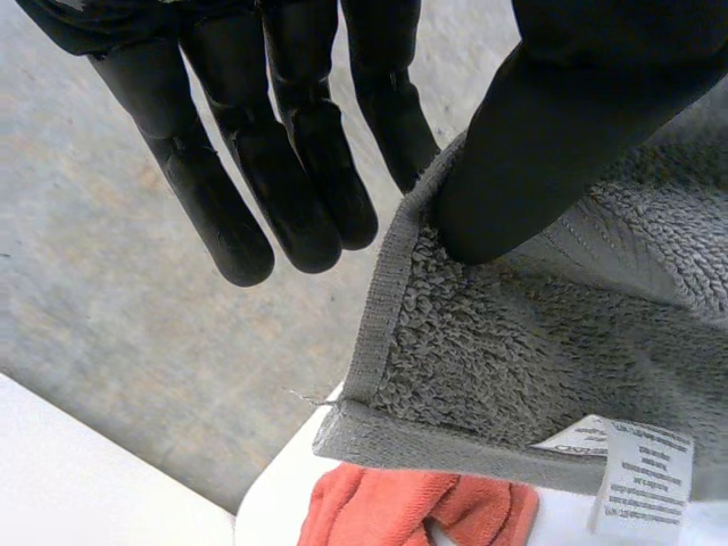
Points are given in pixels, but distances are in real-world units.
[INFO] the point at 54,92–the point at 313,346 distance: 48.2 centimetres
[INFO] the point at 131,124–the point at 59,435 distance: 41.0 centimetres
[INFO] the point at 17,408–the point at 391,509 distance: 49.5 centimetres
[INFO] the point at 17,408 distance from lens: 54.5 centimetres
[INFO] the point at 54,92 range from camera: 55.3 centimetres
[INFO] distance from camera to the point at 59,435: 56.1 centimetres
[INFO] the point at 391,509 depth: 33.5 centimetres
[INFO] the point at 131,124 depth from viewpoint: 58.3 centimetres
